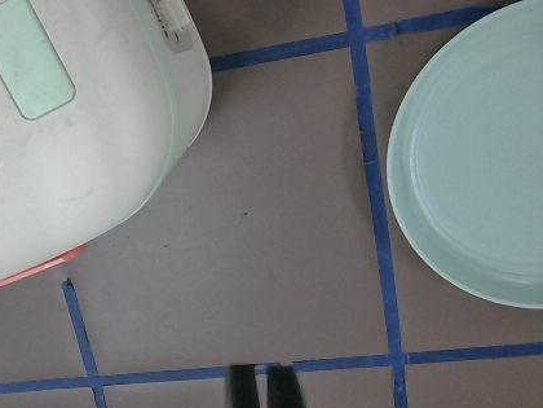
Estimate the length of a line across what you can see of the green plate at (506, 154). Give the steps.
Actual size ≈ 19.4 cm
Opposite edges: (506, 8), (506, 303)
Size in pixels = 303 − 8 = 295 px
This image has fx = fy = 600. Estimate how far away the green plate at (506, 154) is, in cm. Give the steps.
Depth = focal length × actual size ÷ size in pixels = 600 × 19.4 ÷ 295 = 39.5 cm
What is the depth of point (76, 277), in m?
0.476
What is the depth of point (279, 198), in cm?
42.9
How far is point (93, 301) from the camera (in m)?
0.480
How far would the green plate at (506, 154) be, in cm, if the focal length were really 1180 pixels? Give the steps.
Depth = focal length × actual size ÷ size in pixels = 1180 × 19.4 ÷ 295 = 77.6 cm
